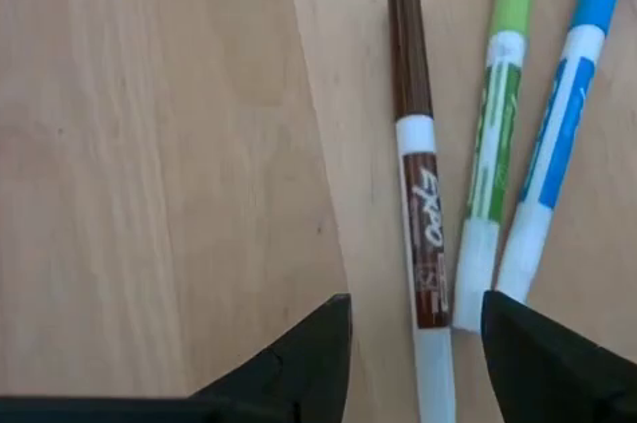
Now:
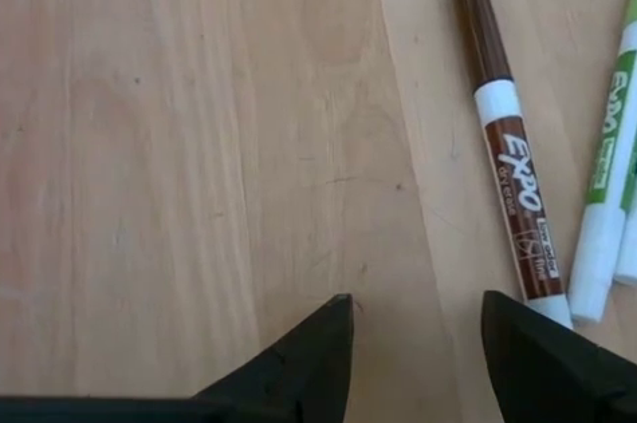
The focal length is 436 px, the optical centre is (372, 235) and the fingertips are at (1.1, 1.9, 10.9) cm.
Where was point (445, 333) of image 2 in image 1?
[361, 366]
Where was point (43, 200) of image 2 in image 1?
out of view
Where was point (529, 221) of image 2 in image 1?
[431, 255]
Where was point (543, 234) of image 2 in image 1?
[441, 268]
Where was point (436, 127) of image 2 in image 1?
[356, 165]
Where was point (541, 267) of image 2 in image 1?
[436, 299]
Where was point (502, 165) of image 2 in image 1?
[413, 197]
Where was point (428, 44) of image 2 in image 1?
[348, 83]
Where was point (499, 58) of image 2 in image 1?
[421, 94]
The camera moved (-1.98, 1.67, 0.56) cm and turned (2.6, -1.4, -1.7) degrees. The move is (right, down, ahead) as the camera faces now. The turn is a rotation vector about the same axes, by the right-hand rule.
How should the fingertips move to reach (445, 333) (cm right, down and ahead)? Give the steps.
In image 1: (361, 366)
Lens distortion: small
With the camera's turn undone = (361, 366) rotated by (-2.6, 1.4, 1.7) degrees = (367, 388)
Shift in x = 367 - 445 = -78 px
Pixels from centre = 367 - 372 = -5 px
Depth = (focal length * move right - pixels from centre * move ahead) / shift = (436 * (-1.98) - (-5) * 0.56) / (-78) = (-863.28 - (-2.8)) / (-78) = -860.48 / (-78) = 11.0 cm
Right of the camera = (x - centre x) * depth / focal length = (445 - 372) * 11.0 / 436 = 1.8 cm
Down from the camera = (y - centre y) * depth / focal length = (333 - 235) * 11.0 / 436 = 2.5 cm
Offset = (right, down, depth) - fingertips = (1.8, 2.5, 11.0) - (1.1, 1.9, 10.9) = (0.7, 0.6, 0.1) cm
Between the fingers? yes
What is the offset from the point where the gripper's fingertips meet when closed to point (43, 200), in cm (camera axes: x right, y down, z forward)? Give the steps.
In image 1: out of view, so can't triangulate
Estimated depth: about 11.6 cm
Right of the camera: about -8.9 cm
Down from the camera: about -0.9 cm
Offset = (right, down, depth) - fingertips = (-8.9, -0.9, 11.6) - (1.1, 1.9, 10.9) = (-10.0, -2.8, 0.7) cm
Between the fingers? no
